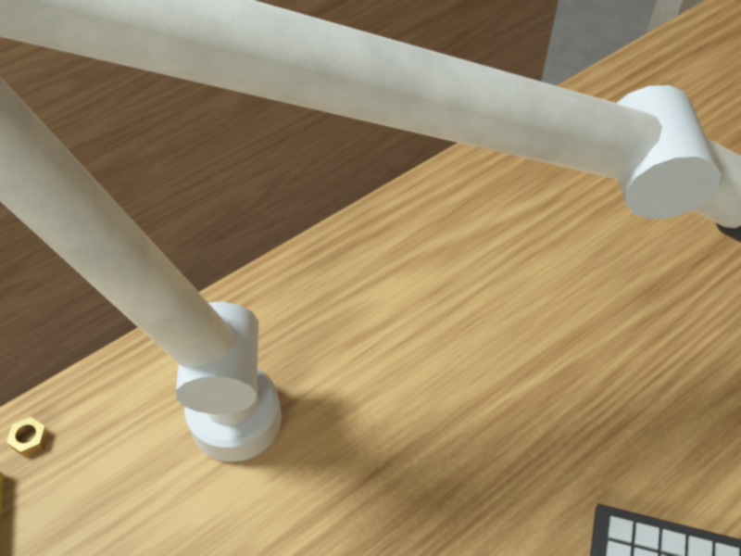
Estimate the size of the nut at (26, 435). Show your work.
Real size ≈ 3.2 cm
Opposite edges: (12, 426), (44, 448)
Size in the image = √((44 - 12)² + (448 - 426)²) = 39 px
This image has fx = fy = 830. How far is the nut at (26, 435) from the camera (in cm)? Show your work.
Distance = focal length × real size / size in the image = 830 × 3.2 / 39 = 68.1 cm
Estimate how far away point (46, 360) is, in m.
1.16
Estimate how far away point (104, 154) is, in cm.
97.4
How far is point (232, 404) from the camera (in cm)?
58.8
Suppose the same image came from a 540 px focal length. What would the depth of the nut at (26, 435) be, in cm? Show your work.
Distance = focal length × real size / size in the image = 540 × 3.2 / 39 = 44.3 cm
